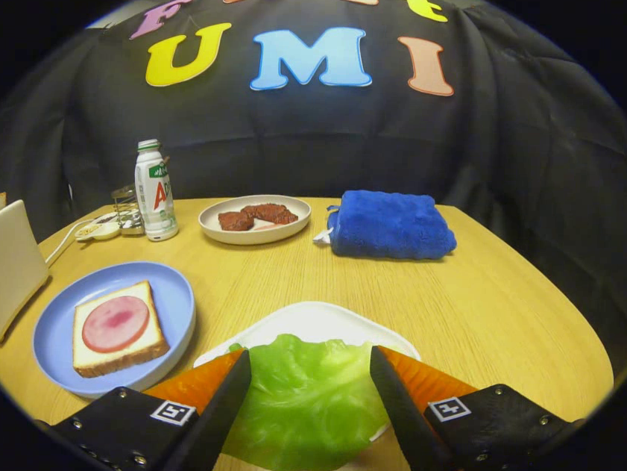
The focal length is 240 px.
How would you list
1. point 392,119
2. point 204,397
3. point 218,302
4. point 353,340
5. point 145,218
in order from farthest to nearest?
point 392,119 → point 145,218 → point 218,302 → point 353,340 → point 204,397

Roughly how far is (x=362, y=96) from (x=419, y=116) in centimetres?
18.4

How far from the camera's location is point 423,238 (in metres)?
0.321

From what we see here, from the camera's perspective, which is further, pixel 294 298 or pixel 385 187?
pixel 385 187

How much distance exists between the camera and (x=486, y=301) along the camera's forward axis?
0.236m

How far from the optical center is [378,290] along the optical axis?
0.271 m

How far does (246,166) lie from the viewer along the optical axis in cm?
69.5

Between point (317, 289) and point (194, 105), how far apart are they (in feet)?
2.439

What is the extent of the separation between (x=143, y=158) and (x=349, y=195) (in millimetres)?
373

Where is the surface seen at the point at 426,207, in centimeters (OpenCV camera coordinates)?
(17.7, -5.4, 35.7)

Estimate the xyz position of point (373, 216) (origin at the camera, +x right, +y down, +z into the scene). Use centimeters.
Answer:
(8.4, -3.2, 33.7)

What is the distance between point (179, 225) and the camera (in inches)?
18.85

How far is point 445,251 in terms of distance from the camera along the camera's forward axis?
32.6 cm

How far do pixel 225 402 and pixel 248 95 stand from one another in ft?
2.594

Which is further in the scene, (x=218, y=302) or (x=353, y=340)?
(x=218, y=302)

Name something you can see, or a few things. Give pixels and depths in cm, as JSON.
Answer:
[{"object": "table", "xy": [495, 313], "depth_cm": 21.2}, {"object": "leafy greens", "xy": [305, 402], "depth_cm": 10.7}, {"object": "white bottle", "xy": [156, 192], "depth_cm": 36.2}, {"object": "white tray", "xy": [312, 322], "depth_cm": 20.8}, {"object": "blue plate", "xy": [174, 302], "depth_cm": 21.5}, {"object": "folded blue towel", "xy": [391, 223], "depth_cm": 33.0}]

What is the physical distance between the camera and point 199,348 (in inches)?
6.98

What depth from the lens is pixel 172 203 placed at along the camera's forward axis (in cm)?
41.1
